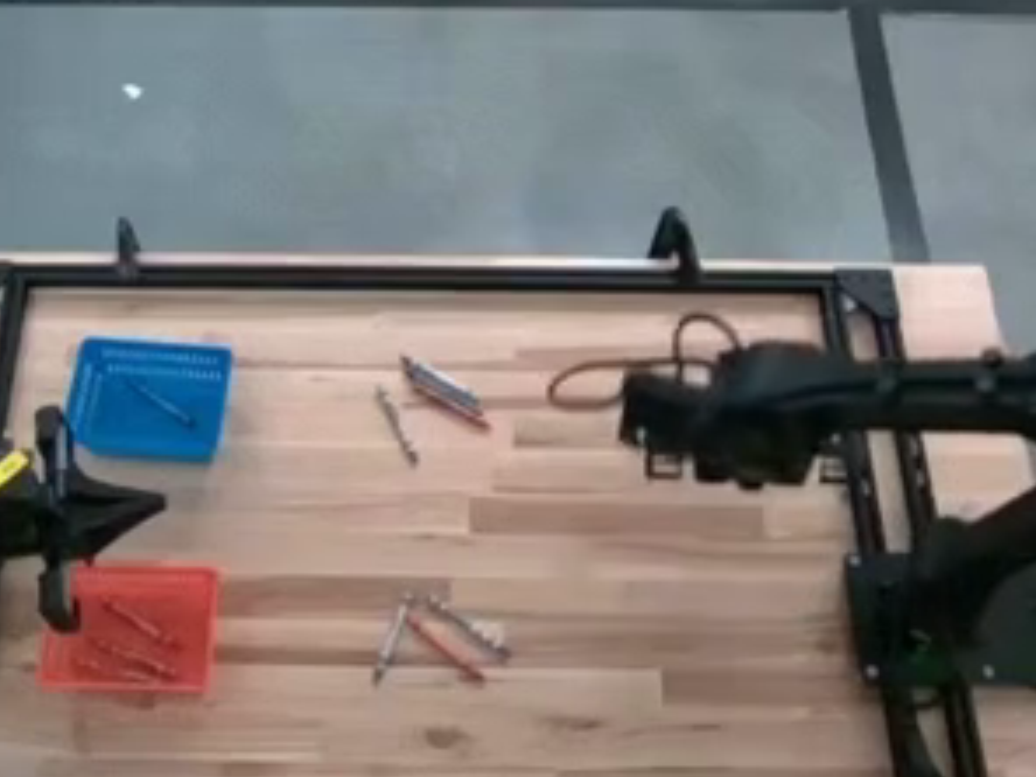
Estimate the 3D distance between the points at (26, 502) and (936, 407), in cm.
63.2
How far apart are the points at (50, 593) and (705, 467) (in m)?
0.560
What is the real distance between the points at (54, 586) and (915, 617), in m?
0.702
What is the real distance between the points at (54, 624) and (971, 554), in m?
0.707
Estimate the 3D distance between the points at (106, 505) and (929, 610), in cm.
67.8
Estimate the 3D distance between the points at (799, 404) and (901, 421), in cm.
6.6
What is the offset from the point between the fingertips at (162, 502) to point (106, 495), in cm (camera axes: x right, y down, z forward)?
-4.2, -0.6, -1.2
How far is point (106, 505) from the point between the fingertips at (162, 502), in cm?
4.5
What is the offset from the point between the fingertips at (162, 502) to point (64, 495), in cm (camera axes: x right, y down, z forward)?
-7.5, -0.6, -1.4
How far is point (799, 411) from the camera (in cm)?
77.5
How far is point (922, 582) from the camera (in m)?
0.904
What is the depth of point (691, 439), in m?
0.845
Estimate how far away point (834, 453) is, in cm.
94.3
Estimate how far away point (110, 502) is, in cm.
89.4
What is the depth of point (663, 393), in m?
0.870
